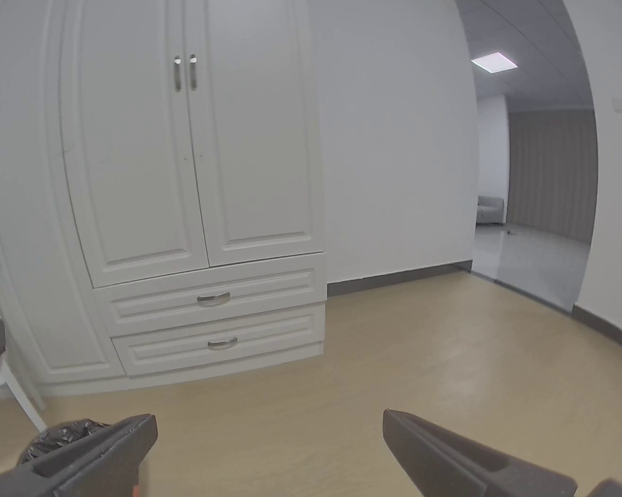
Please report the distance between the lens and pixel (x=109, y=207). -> approximately 58.2 centimeters
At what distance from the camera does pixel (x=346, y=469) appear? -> approximately 47.9 centimeters
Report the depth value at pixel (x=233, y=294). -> approximately 76.4 centimeters
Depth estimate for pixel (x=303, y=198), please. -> approximately 81.1 centimeters
